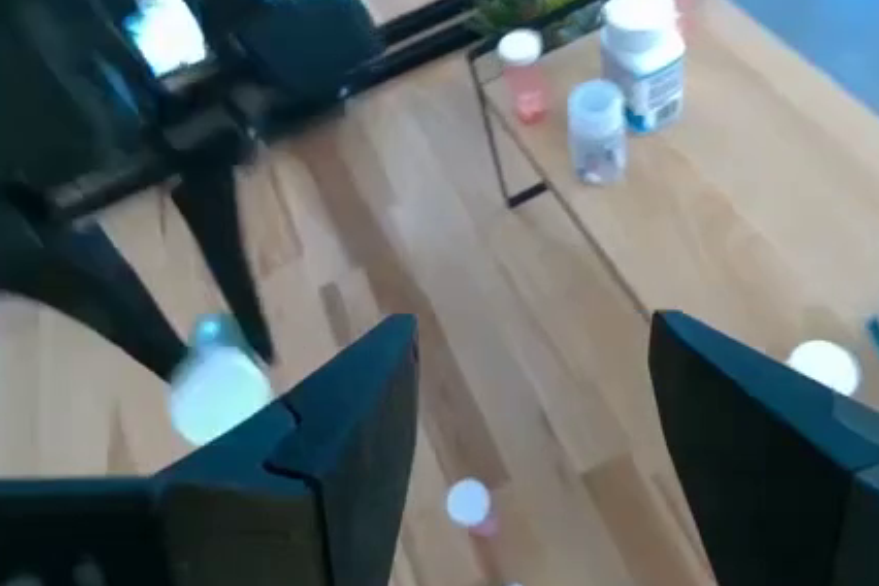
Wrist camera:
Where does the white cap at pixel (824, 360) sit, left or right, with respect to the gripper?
right

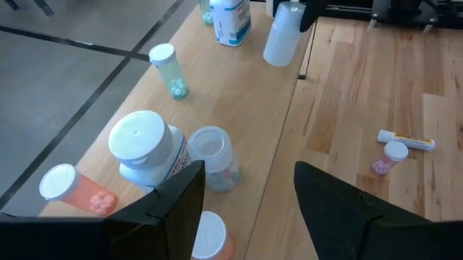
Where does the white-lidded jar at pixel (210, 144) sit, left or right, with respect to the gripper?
left

